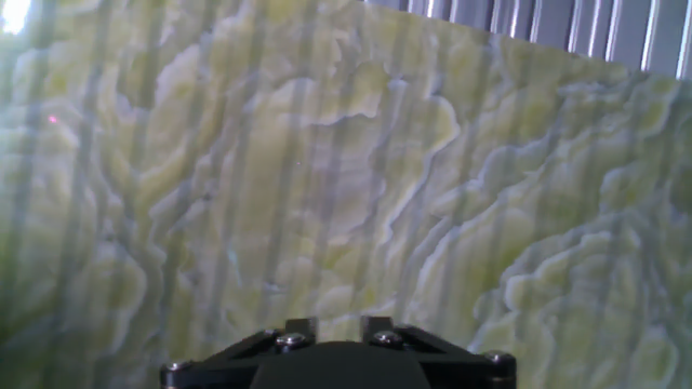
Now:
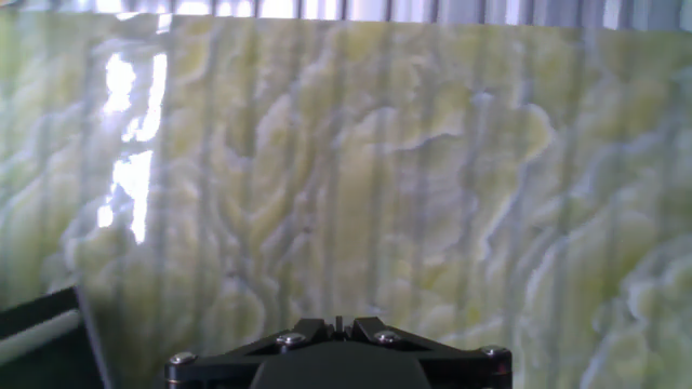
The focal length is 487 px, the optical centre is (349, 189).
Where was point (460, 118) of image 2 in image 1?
[376, 101]
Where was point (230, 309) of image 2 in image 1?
[105, 277]
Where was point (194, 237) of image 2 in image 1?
[66, 191]
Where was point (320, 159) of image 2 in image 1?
[230, 122]
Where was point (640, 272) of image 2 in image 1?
[517, 266]
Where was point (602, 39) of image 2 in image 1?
[506, 46]
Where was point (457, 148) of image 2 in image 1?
[372, 130]
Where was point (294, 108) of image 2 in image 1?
[204, 62]
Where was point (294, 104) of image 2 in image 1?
[205, 57]
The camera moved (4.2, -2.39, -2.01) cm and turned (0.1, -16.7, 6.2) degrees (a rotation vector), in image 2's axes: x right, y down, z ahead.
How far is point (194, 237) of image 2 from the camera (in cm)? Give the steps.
Same point in image 1: (66, 191)
Lens distortion: small
With the camera's turn undone = (66, 191) rotated by (-0.1, 16.7, -6.2) degrees = (234, 212)
Parallax in x = 234 - 194 = 40 px
Pixels from centre = 234 - 349 = -115 px
Depth = (focal length * move right - pixels from centre * move ahead) / parallax = (487 * 4.2 - (-115) * (-2.01)) / 40 = (2045.4 - 231.15) / 40 = 1814.25 / 40 = 45.4 cm
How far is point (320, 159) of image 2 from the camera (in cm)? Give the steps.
Same point in image 1: (230, 122)
Lens distortion: small
With the camera's turn undone = (230, 122) rotated by (-0.1, 16.7, -6.2) degrees = (368, 130)
Parallax in x = 368 - 320 = 48 px
Pixels from centre = 368 - 349 = 19 px
Depth = (focal length * move right - pixels from centre * move ahead) / parallax = (487 * 4.2 - 19 * (-2.01)) / 48 = (2045.4 - (-38.19)) / 48 = 2083.59 / 48 = 43.4 cm
